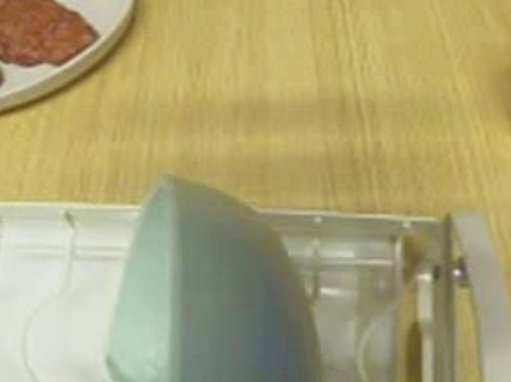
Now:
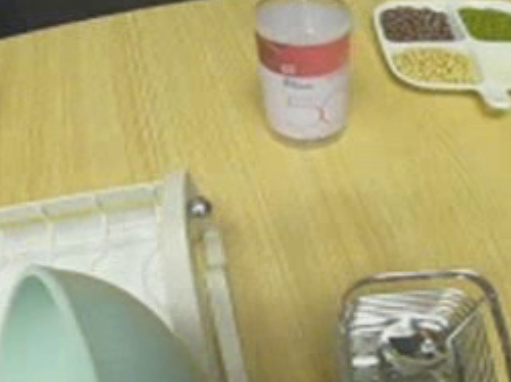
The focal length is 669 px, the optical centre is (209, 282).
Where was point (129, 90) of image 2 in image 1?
[334, 37]
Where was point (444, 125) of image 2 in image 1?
out of view
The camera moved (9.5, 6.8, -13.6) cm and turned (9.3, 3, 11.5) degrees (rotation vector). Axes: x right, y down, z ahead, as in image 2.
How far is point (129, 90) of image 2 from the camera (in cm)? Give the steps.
Same point in image 1: (334, 37)
Lens distortion: too large to triangulate
Depth by eye ≈ 55.2 cm
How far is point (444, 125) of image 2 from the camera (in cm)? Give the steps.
Same point in image 1: out of view, so can't triangulate
Depth by eye ≈ 50.1 cm
